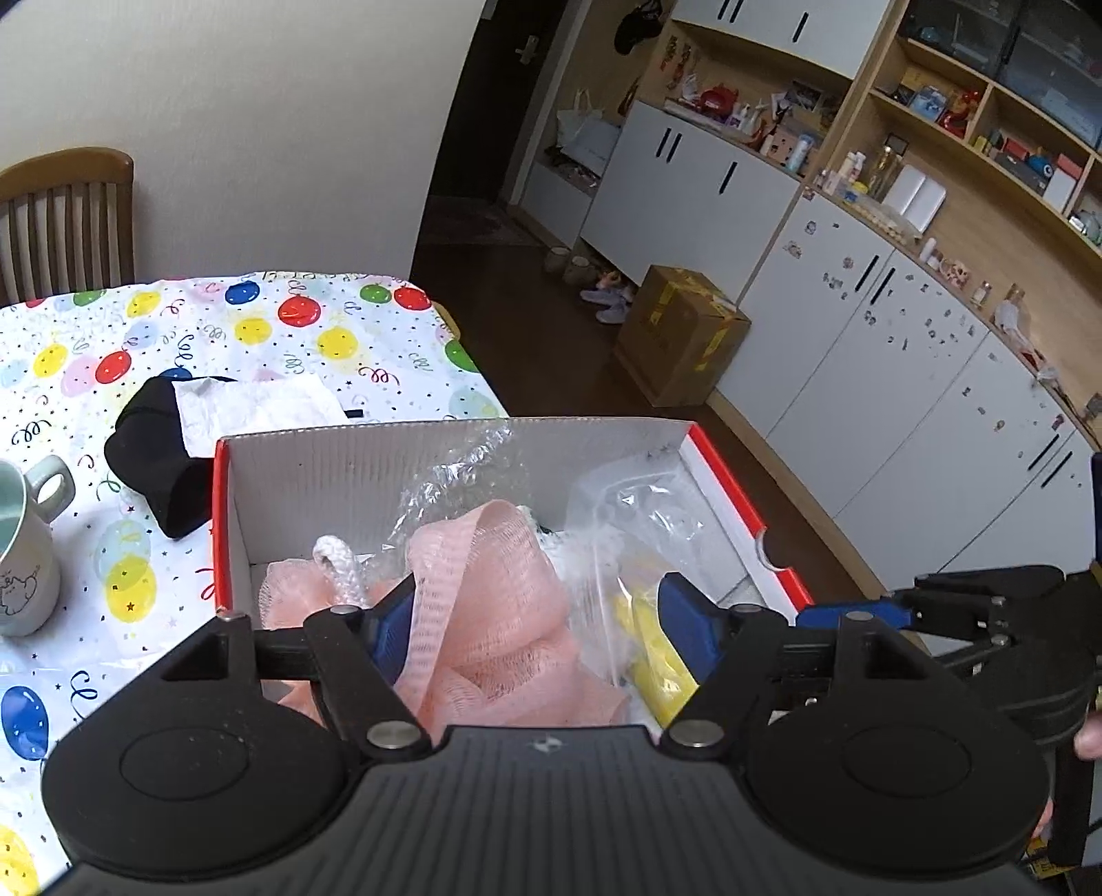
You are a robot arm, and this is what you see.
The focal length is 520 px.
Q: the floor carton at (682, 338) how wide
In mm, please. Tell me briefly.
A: Edge to edge, the floor carton at (682, 338) spans 439 millimetres.
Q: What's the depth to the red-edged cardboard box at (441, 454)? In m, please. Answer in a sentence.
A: From where the picture was taken, the red-edged cardboard box at (441, 454) is about 0.270 metres away.
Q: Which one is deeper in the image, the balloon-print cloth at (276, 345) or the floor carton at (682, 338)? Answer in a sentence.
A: As for the floor carton at (682, 338) and the balloon-print cloth at (276, 345), the farther away is the floor carton.
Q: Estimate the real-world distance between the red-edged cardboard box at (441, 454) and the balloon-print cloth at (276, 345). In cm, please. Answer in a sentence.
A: The actual distance between the red-edged cardboard box at (441, 454) and the balloon-print cloth at (276, 345) is close to 25.6 centimetres.
